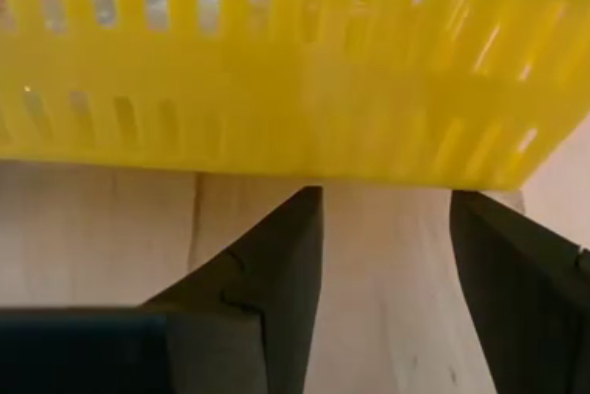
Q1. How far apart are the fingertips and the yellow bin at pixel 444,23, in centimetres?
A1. about 4.6 cm

